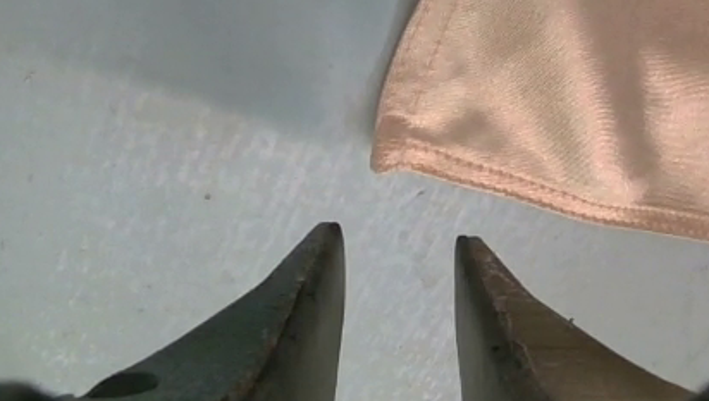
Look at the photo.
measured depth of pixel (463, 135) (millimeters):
170
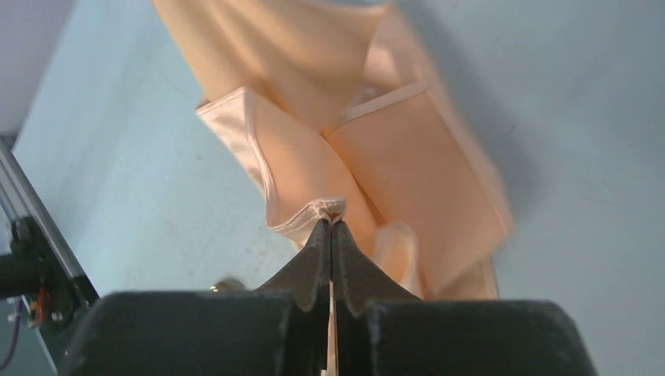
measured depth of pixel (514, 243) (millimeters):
252
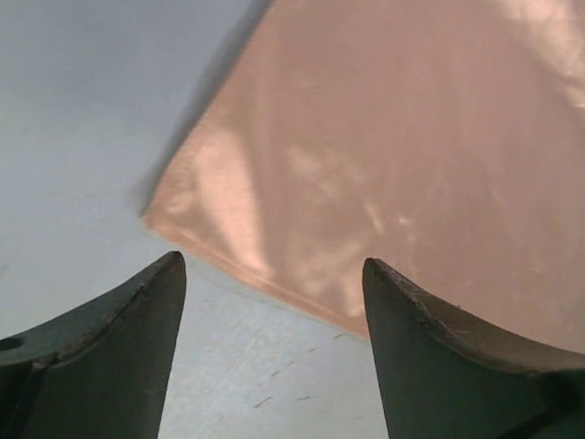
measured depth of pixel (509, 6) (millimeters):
239
